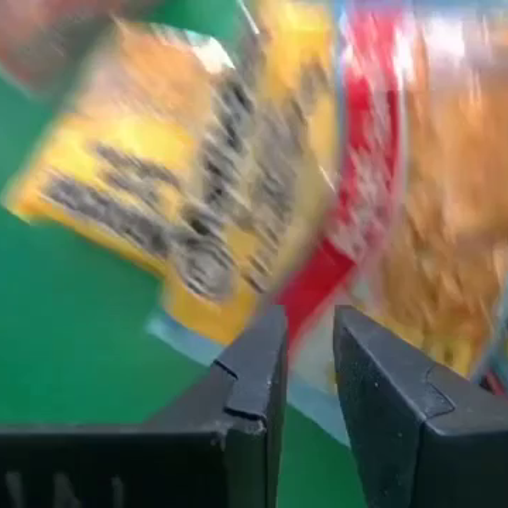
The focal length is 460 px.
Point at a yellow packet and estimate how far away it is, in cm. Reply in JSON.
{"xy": [103, 178], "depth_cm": 20.6}
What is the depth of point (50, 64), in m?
0.28
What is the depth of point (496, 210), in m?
0.11
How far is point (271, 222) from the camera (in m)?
0.13
